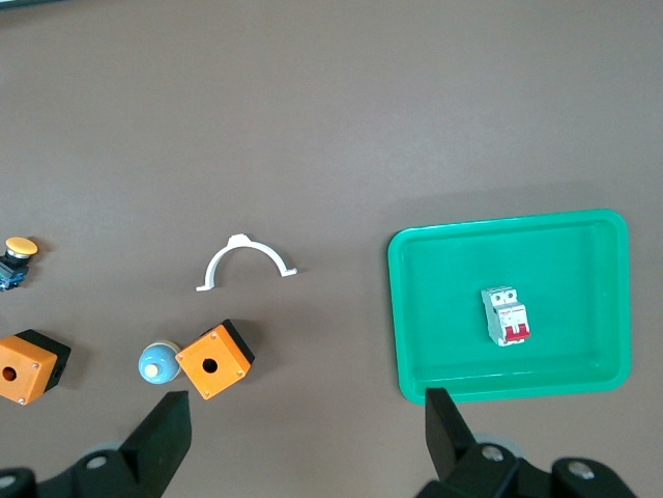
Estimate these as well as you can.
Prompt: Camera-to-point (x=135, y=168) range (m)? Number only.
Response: 0.596

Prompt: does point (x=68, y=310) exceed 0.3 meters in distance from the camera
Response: Yes

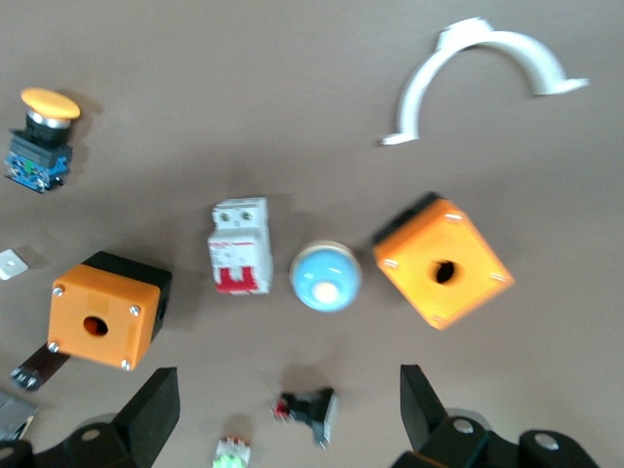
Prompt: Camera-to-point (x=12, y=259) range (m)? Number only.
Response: 0.369

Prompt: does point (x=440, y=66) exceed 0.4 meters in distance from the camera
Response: No

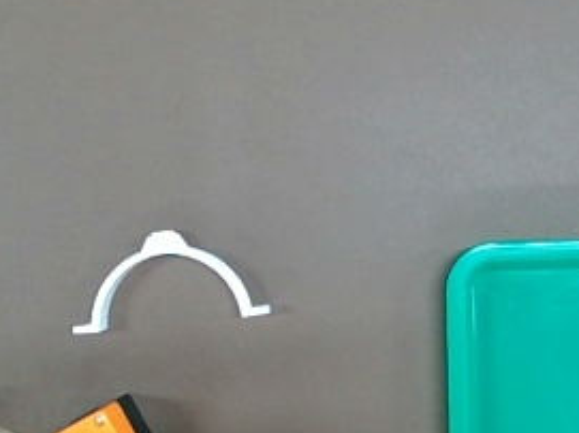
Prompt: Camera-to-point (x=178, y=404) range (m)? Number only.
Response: 0.659

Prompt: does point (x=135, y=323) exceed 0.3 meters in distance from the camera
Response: Yes

